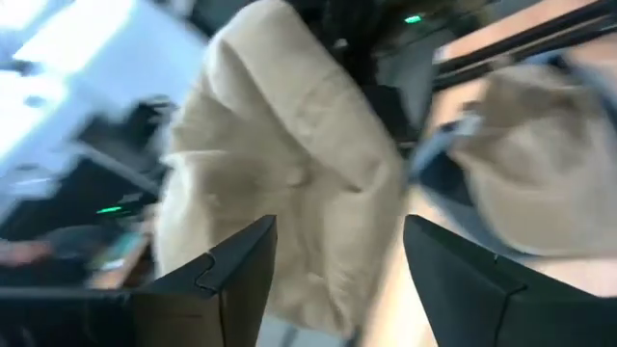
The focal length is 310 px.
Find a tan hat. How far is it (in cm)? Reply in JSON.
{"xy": [536, 153], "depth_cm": 42.6}
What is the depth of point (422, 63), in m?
2.46
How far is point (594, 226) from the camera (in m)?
0.35
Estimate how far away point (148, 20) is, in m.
3.85
